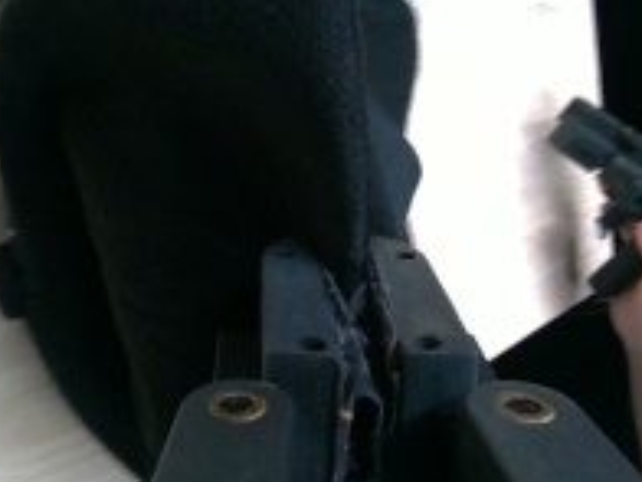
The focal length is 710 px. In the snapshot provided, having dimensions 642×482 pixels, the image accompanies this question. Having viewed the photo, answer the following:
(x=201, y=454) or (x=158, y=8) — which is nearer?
(x=201, y=454)

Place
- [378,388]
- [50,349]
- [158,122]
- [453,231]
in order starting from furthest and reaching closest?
1. [453,231]
2. [50,349]
3. [158,122]
4. [378,388]

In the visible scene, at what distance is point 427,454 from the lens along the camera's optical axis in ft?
0.28

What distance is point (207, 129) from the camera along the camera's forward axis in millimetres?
119

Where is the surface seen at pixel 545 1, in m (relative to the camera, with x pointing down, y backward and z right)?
(-0.192, -0.585, 0.179)

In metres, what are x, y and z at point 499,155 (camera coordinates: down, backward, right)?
(-0.060, -0.510, 0.125)

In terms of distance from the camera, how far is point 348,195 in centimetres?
10.5

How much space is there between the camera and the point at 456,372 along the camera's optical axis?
0.267ft

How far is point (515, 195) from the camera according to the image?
53.1cm

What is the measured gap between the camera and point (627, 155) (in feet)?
1.70

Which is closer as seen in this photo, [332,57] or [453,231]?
[332,57]

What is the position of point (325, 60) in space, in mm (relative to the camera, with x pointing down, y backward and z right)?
(-24, -97, 1)

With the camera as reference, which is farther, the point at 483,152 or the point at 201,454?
the point at 483,152

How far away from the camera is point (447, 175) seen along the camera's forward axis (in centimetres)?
45.0

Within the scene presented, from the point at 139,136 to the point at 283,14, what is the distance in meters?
0.05

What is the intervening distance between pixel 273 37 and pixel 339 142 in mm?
17

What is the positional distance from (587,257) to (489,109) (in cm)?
20.8

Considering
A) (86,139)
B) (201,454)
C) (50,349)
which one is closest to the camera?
(201,454)

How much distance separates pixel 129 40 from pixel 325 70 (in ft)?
0.14

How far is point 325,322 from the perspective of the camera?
0.09 meters

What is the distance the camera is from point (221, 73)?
108 mm

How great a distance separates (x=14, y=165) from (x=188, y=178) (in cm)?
6.5

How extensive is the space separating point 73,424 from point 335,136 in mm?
177
